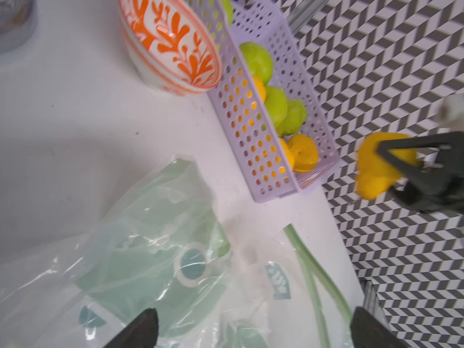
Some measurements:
tcp to the basket at pixel (250, 134) along the approach axis, how far
[A] 0.069 m [B] 0.222 m [C] 0.124 m

[B]

how far in front of the tool tip is the pear at pixel (374, 176), along the approach
[A] 0.113 m [B] 0.306 m [C] 0.504 m [D] 0.186 m

[D]

Sideways and up-down adjustment to point the claw at the basket at pixel (250, 134)?
[A] right: 0.012 m, then up: 0.032 m [B] right: 0.012 m, then down: 0.032 m

[A]

